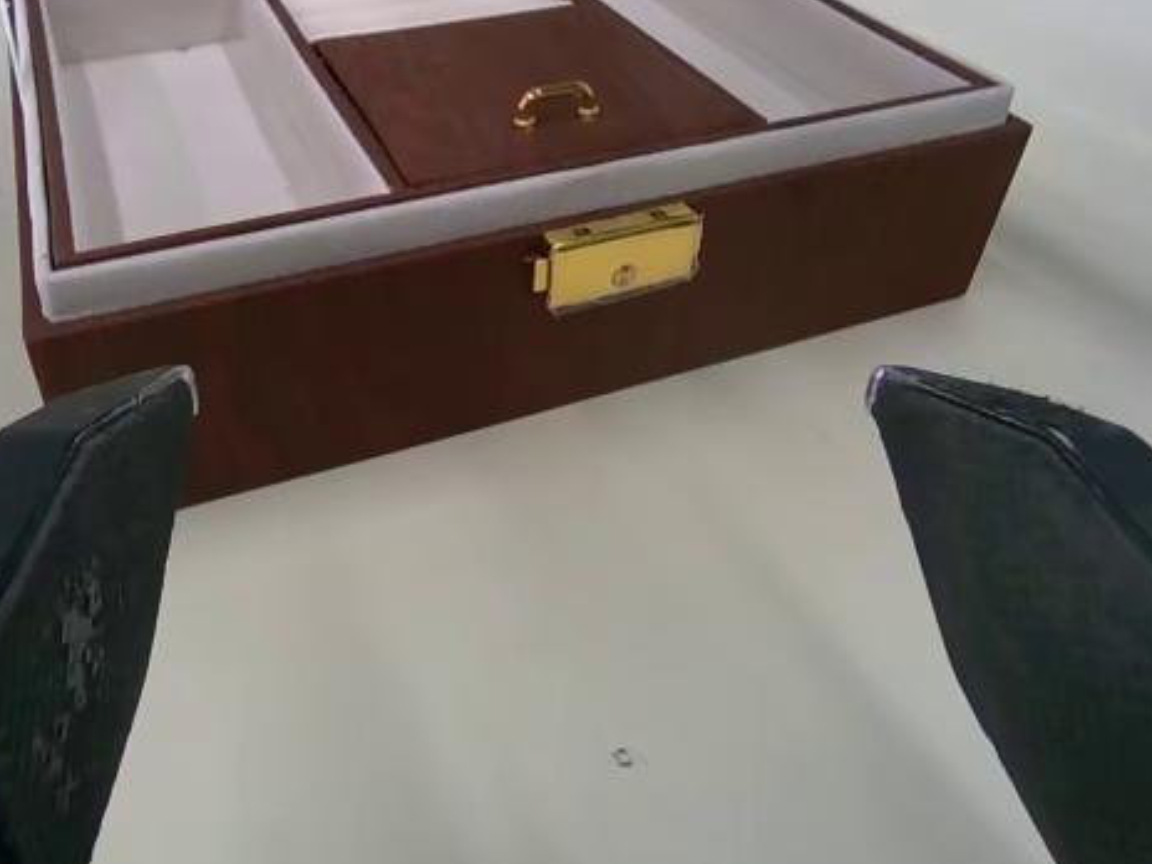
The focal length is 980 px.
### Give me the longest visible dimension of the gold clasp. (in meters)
0.037

